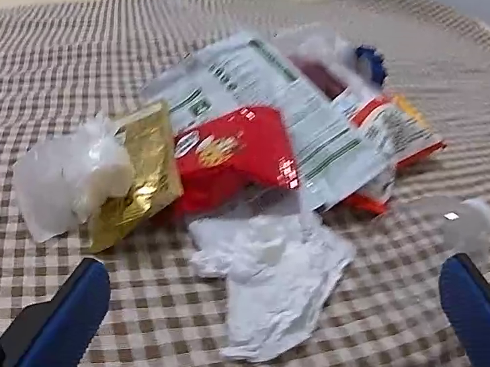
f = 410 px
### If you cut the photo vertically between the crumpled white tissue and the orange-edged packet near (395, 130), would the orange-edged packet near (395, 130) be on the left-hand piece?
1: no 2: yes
1

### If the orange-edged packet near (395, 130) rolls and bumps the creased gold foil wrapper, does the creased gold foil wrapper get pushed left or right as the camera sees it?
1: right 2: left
2

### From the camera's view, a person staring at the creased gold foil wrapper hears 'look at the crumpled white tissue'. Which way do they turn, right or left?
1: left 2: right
2

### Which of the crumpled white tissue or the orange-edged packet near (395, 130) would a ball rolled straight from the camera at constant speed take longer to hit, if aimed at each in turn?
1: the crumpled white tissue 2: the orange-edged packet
2

